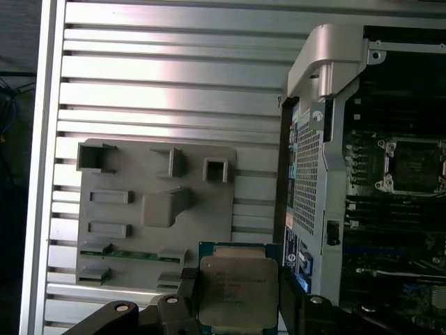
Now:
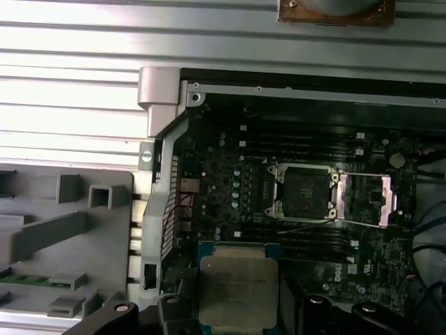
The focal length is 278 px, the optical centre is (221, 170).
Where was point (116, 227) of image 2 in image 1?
[219, 204]
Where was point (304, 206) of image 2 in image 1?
[414, 180]
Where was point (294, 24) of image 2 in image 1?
[397, 0]
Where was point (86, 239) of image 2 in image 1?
[189, 215]
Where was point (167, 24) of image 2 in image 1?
[269, 1]
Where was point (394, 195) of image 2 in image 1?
out of view
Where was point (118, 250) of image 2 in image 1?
[221, 226]
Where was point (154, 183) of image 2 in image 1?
[325, 142]
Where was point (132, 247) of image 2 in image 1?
[234, 223]
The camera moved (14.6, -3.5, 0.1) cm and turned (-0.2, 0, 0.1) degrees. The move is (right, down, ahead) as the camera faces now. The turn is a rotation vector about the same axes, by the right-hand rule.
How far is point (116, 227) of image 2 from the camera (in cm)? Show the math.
Match in image 1: (219, 204)
Lens distortion: small
Corrected for the turn = (219, 204) rotated by (0.2, 0, -0.1) degrees = (219, 203)
Parallax in x = 219 − 116 = 103 px
Pixels from centre = 219 − 221 = -2 px
Depth = (focal length × move right − pixels from centre × move ahead) / parallax = (278 × 14.6 − (-2) × 0.1) / 103 = (4058.8 − (-0.2)) / 103 = 4059 / 103 = 39.4 cm
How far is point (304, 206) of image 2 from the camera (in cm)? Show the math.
Match in image 1: (414, 180)
Lens distortion: small
Corrected for the turn = (414, 180) rotated by (0.2, 0, -0.1) degrees = (414, 179)
Parallax in x = 414 − 304 = 110 px
Pixels from centre = 414 − 221 = 193 px
Depth = (focal length × move right − pixels from centre × move ahead) / parallax = (278 × 14.6 − 193 × 0.1) / 110 = (4058.8 − 19.3) / 110 = 4039.5 / 110 = 36.7 cm
